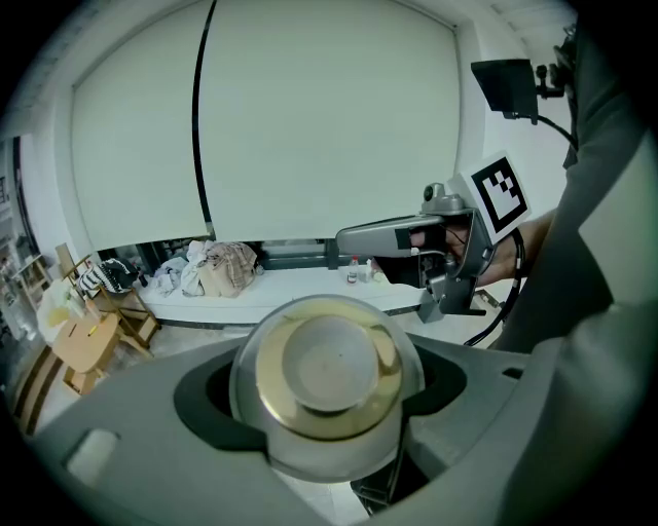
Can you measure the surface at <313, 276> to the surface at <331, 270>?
about 6.4in
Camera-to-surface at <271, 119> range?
about 25.1in
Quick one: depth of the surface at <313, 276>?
about 45.4in
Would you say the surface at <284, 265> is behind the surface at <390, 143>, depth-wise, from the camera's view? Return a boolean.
true
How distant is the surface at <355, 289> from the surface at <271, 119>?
about 45.7in
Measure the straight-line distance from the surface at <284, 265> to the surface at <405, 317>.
about 44.9in
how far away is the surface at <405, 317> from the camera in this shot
about 49.3in
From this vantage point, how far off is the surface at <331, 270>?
about 48.3in
